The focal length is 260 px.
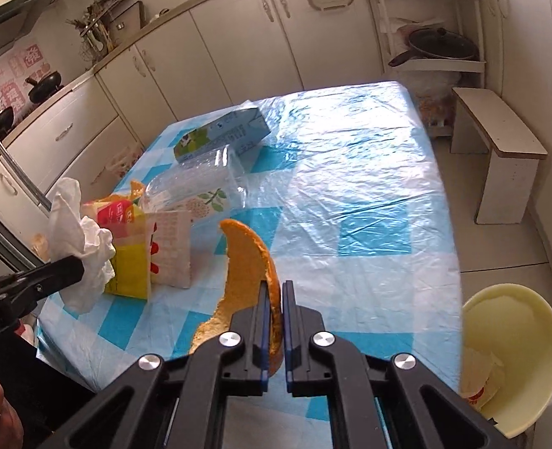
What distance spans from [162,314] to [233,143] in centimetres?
22.2

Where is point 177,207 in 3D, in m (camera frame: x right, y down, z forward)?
(-0.092, -0.016, 0.230)

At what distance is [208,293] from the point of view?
0.199 meters

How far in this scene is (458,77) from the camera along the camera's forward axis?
2.086 ft

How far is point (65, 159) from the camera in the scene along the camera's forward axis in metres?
0.969

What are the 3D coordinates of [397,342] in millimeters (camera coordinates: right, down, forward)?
(70, 68, 126)

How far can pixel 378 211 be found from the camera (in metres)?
0.197

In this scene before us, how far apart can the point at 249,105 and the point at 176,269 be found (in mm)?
212

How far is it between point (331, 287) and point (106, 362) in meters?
0.213

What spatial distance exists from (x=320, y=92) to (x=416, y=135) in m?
0.206

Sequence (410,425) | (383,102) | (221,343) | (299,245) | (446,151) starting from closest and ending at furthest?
(410,425)
(221,343)
(299,245)
(383,102)
(446,151)

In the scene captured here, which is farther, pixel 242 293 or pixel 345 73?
pixel 345 73

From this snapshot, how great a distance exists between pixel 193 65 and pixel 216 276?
1201 mm

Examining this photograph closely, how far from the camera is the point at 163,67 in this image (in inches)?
41.04

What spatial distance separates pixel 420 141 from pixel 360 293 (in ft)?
0.605

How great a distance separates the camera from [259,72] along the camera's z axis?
1017mm

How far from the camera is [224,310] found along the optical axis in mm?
146

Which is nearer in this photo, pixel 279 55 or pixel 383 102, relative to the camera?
pixel 383 102

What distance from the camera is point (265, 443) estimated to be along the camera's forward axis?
4.23 inches

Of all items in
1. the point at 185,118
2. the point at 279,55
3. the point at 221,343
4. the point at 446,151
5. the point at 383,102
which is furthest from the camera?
the point at 185,118

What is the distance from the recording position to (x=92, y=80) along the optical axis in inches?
41.29

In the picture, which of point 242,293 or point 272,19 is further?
point 272,19

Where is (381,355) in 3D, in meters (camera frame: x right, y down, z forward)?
(0.060, 0.074, 0.125)
